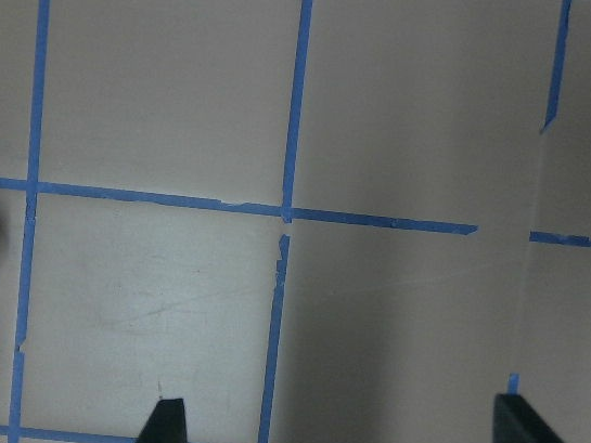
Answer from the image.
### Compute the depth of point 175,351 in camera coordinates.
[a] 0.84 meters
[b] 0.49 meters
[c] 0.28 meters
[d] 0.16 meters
b

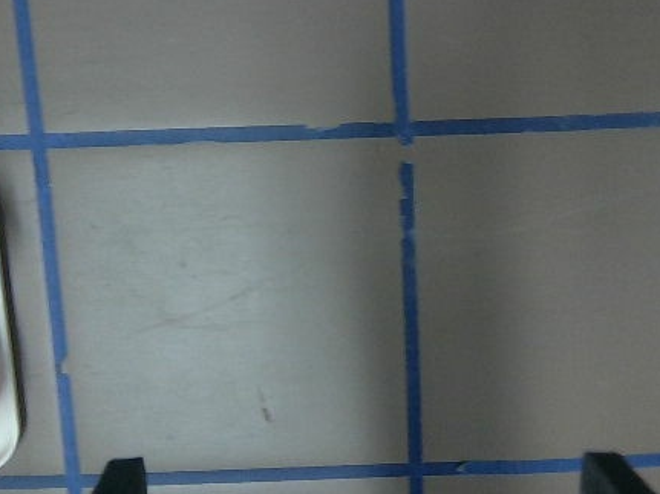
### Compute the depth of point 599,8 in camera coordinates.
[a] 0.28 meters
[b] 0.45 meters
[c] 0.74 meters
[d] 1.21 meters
b

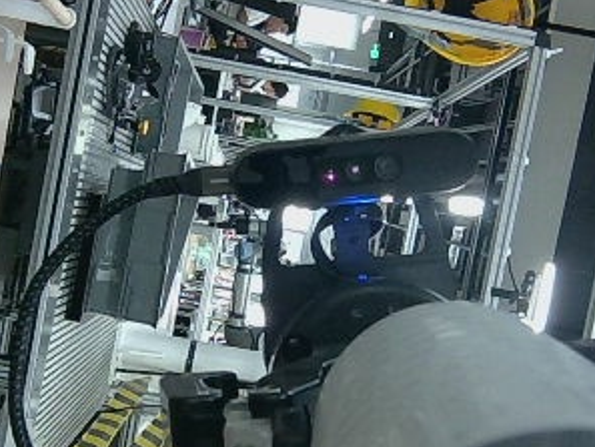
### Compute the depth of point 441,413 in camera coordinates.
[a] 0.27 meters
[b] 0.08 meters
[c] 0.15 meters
c

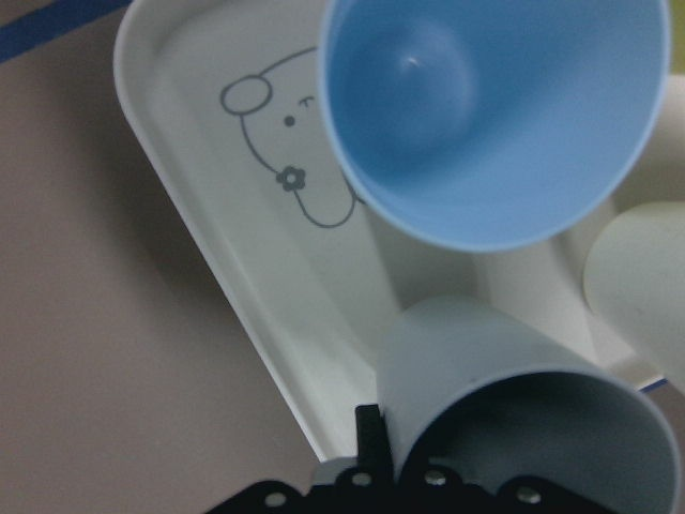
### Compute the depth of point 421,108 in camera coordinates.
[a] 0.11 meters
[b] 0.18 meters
b

